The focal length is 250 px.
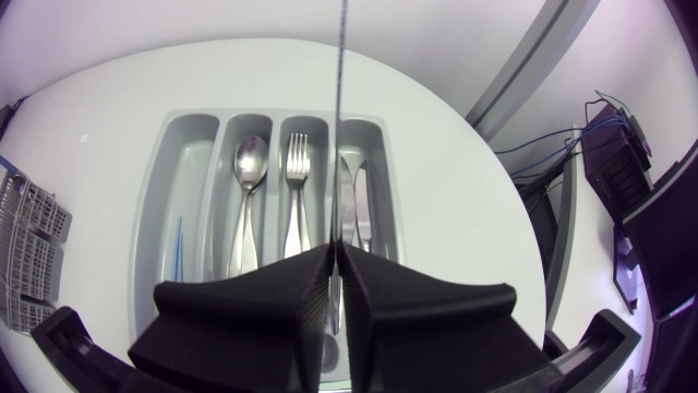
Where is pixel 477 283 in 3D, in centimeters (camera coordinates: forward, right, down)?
(27.9, 18.7, 13.4)

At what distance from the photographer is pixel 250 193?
0.28 m

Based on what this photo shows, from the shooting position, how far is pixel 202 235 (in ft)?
0.67

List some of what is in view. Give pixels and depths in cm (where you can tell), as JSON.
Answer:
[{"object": "table knife", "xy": [348, 203]}, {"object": "drawer organizer", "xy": [151, 218], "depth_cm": 21.6}]

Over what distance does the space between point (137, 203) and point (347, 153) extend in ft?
0.89

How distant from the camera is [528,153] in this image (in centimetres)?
77.3

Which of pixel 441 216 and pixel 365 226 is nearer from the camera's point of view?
pixel 365 226

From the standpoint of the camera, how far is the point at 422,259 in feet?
0.94

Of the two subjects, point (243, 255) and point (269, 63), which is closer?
point (243, 255)

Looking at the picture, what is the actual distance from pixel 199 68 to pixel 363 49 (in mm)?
366

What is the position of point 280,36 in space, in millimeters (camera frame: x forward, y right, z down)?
(469, -129, -326)

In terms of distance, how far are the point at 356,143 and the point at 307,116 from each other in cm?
7.9

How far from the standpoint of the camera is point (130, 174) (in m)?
0.27

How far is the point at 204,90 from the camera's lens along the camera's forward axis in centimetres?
35.7

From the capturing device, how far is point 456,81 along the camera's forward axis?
60.9 cm

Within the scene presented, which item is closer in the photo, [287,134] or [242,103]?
[287,134]

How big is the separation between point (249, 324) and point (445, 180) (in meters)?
0.36

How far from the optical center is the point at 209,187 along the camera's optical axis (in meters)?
0.23
